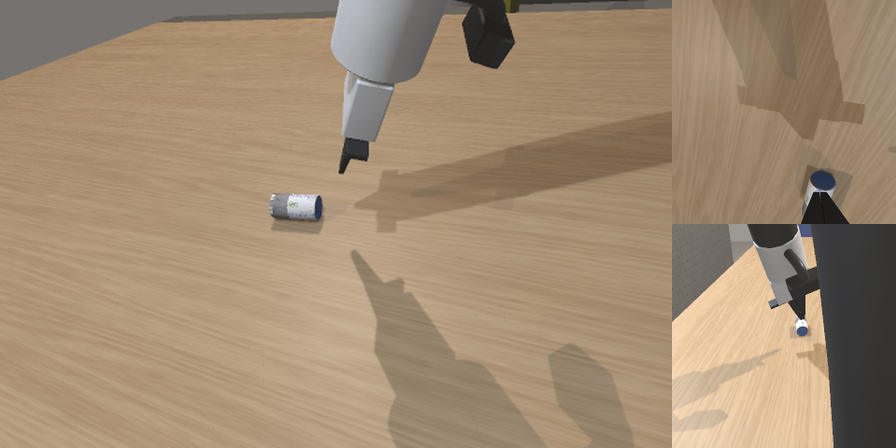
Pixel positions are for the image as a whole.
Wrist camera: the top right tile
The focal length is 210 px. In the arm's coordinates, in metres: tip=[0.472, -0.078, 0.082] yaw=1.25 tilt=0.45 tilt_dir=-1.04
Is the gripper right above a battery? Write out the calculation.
Battery: at (818, 185)
Where the gripper would land: (834, 148)
Offset right in the image ~ -0.010 m
Offset up in the image ~ -0.029 m
Image right, in the arm's axes = (cos(yaw), sin(yaw)) = (cos(1.25), sin(1.25)) = (0.315, 0.949)
Image up, in the arm's axes = (-sin(yaw), cos(yaw)) = (-0.949, 0.315)
Move = offset right * image right + offset up * image up = -0.010 * (0.315, 0.949) + (-0.029) * (-0.949, 0.315) = (0.024, -0.019) m
Goal = tip + move = (0.472, -0.078) + (0.024, -0.019) = (0.496, -0.097) m
Distance to move = sqrt(0.024**2 + (-0.019)**2) = 0.031 m
Lined up (within 0.02 m)? 0.031 >= 0.02, so no
